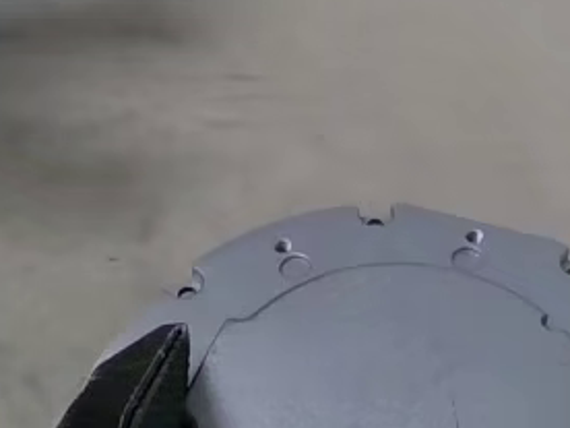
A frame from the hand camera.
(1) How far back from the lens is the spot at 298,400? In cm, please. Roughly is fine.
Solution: 10 centimetres
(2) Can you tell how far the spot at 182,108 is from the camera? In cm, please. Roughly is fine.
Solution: 20 centimetres
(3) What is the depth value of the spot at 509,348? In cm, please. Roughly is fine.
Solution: 10 centimetres
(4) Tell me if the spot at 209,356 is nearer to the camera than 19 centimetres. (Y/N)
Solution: Y
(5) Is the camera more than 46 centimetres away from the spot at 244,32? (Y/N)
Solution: N
